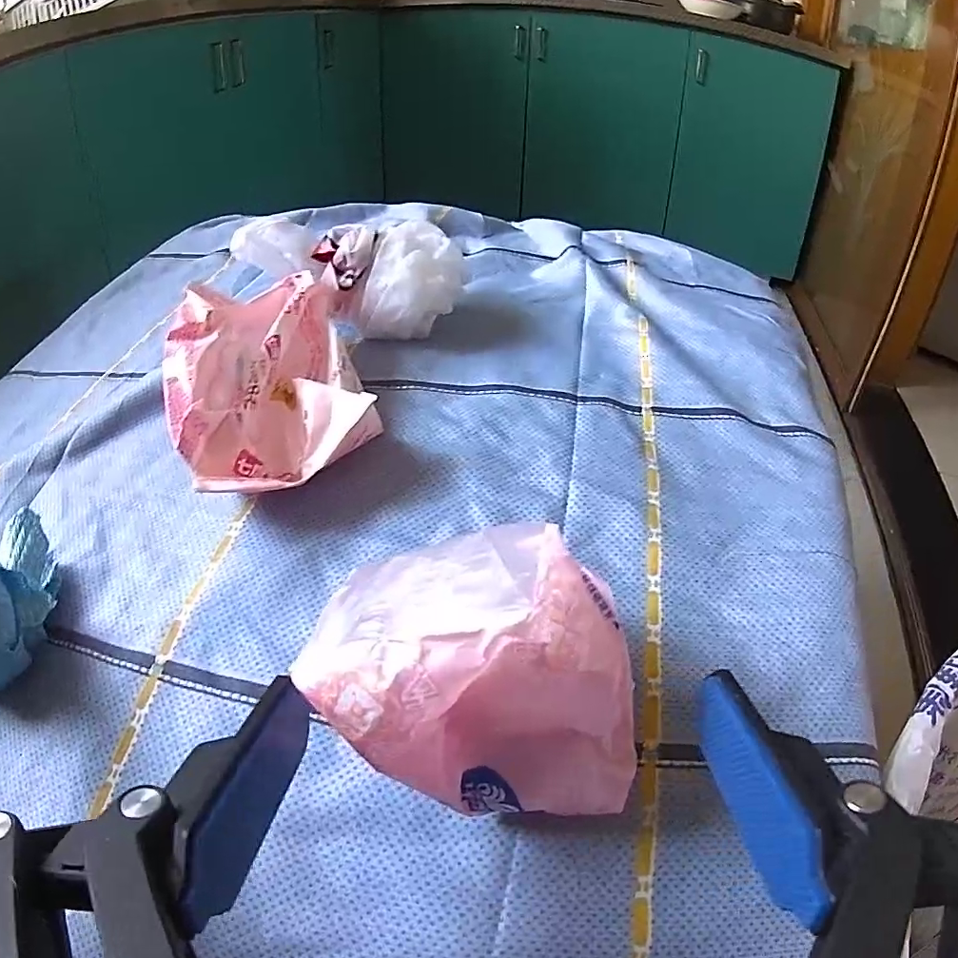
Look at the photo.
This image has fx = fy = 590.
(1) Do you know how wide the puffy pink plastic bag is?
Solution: Something like 0.07 m.
